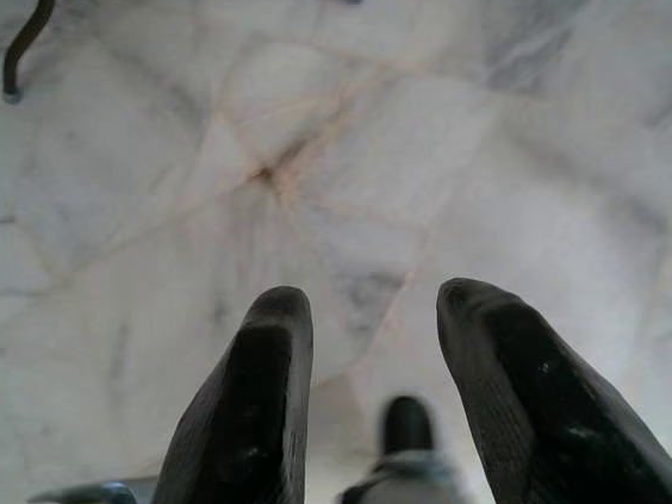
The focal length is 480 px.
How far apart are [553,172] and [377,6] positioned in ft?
1.281

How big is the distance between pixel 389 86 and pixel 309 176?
0.186 meters

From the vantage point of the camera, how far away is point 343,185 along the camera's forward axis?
0.713m

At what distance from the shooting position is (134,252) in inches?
30.98

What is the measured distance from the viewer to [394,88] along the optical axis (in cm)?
73.4

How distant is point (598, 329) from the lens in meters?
0.619

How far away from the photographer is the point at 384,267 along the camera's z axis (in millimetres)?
679

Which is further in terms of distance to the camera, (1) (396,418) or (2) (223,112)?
(2) (223,112)

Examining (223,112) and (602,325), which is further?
(223,112)

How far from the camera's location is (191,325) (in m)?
0.725

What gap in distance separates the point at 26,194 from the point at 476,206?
766mm

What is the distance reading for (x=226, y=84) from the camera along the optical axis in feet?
2.639

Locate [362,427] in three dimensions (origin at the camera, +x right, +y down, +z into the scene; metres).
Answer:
(0.036, 0.235, 0.648)

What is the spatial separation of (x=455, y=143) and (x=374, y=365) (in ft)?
1.096

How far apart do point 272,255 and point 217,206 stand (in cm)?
12.7

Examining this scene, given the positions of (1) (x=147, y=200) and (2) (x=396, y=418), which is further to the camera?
(1) (x=147, y=200)

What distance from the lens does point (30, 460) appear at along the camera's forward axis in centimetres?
77.3

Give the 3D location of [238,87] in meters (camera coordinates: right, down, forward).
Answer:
(-0.162, -0.274, 0.798)

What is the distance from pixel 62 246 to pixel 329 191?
48.0cm

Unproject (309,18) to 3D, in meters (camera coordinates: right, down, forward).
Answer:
(-0.045, -0.391, 0.802)

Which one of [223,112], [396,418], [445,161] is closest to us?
[396,418]

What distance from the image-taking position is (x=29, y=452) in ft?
2.547

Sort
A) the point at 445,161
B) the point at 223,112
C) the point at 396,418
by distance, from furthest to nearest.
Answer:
the point at 223,112, the point at 445,161, the point at 396,418
